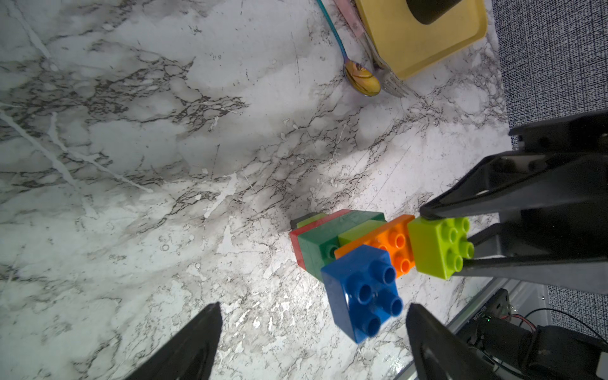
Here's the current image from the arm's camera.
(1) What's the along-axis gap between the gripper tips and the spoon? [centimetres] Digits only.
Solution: 22.4
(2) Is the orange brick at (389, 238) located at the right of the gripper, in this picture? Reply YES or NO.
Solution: YES.
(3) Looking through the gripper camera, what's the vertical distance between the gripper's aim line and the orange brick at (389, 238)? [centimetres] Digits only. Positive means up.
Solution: +0.8
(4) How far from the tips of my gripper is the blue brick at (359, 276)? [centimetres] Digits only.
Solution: 2.7
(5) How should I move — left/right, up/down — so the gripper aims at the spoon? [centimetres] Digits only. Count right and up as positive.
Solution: +6.8, +8.3
